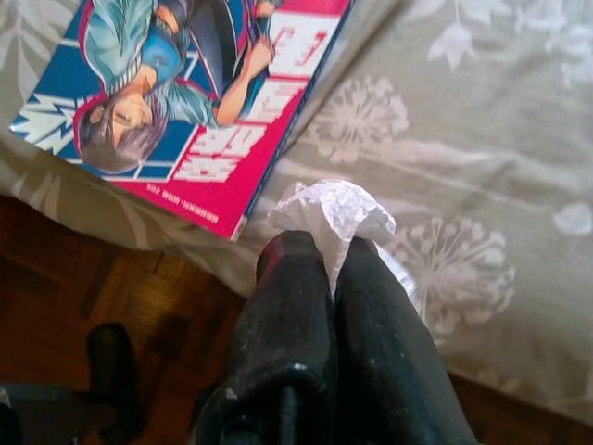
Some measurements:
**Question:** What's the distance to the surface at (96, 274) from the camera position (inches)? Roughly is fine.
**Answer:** roughly 31 inches

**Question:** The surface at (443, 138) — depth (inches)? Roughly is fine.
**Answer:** roughly 9 inches

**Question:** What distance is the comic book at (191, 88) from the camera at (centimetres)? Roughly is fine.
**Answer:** roughly 23 centimetres

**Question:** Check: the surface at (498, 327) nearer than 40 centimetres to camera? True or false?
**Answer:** true

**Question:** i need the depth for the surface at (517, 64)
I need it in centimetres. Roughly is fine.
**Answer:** roughly 24 centimetres

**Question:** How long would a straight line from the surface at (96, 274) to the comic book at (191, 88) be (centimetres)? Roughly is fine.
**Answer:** roughly 69 centimetres

